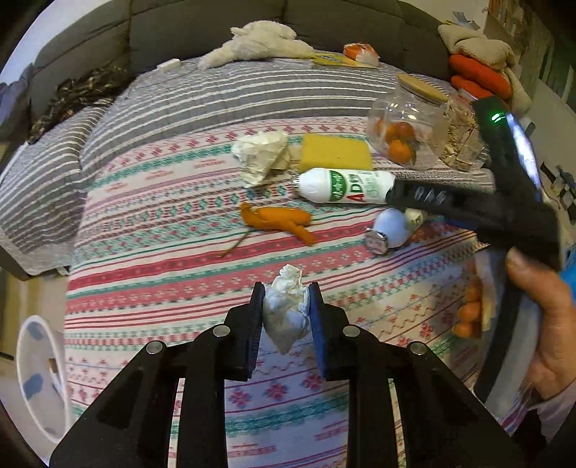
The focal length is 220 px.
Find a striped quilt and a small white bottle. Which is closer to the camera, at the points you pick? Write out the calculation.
Striped quilt: at (148, 275), depth ~ 17.9 cm
Small white bottle: at (319, 184), depth ~ 21.7 cm
Depths: 17.9 < 21.7
Closer to the camera: striped quilt
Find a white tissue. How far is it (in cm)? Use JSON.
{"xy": [287, 299], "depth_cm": 11.2}
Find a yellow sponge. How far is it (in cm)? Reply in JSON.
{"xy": [327, 152], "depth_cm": 24.7}
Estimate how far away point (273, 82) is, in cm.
32.2
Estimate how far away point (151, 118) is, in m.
0.28
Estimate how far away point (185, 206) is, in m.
0.23
